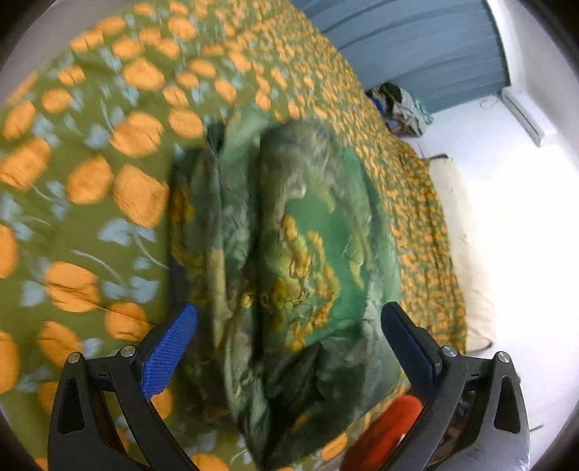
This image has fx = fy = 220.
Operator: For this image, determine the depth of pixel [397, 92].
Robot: That's 1.819 m.
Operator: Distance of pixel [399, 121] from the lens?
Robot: 2.014 m from the camera.
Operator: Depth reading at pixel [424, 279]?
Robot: 1.056 m from the camera.
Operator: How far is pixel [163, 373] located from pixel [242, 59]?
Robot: That's roughly 0.399 m.
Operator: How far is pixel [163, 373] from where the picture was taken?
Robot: The camera is 0.068 m from pixel [163, 373].
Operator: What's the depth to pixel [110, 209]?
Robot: The depth is 0.117 m.
